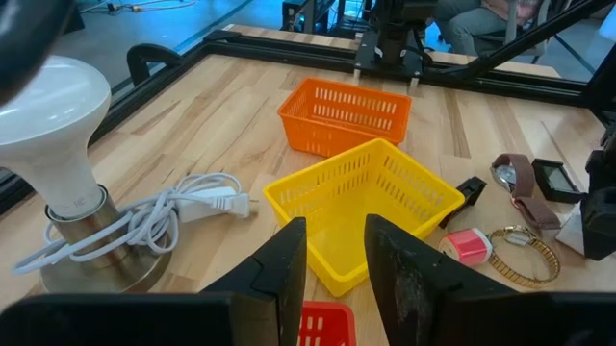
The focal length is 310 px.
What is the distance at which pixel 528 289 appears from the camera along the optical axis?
0.28 meters

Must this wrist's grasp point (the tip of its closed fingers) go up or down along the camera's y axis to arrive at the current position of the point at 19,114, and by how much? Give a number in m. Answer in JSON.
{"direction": "up", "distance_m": 0.049}

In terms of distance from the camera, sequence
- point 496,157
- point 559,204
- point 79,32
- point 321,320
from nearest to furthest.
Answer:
point 321,320
point 559,204
point 496,157
point 79,32

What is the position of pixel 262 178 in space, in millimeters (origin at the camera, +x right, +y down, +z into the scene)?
(-57, 3, 374)

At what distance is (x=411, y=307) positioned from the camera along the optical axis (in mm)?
70

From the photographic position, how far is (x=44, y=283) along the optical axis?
247 millimetres

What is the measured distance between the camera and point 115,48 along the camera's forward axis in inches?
109.70

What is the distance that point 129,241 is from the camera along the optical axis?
0.24m

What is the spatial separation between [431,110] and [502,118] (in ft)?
0.37

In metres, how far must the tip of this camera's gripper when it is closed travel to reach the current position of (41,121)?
0.16

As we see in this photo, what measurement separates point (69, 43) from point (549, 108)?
362.4cm

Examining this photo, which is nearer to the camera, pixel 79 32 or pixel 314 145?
pixel 314 145

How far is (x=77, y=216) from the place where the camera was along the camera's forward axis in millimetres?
221

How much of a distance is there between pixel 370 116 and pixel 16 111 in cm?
38.2

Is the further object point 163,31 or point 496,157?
point 163,31

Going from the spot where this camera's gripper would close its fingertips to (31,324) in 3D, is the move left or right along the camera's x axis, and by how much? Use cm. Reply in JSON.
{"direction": "left", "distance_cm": 4.2}

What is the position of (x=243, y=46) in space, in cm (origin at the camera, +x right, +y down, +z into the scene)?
(-13.7, -26.8, 64.2)

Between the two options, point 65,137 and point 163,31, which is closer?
point 65,137

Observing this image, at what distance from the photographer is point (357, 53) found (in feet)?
2.01

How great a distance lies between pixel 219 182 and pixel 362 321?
19.5 centimetres

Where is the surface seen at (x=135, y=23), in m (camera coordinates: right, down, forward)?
(-1.848, -1.614, 3.260)

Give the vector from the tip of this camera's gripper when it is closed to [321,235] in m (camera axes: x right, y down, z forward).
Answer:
(0.002, 0.041, 0.203)

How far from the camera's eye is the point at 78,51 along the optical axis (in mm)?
2696

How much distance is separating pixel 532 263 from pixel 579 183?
176mm

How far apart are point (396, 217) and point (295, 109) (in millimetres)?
199

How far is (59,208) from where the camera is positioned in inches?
8.37

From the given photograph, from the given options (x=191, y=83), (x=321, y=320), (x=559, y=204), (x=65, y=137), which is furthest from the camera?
(x=191, y=83)
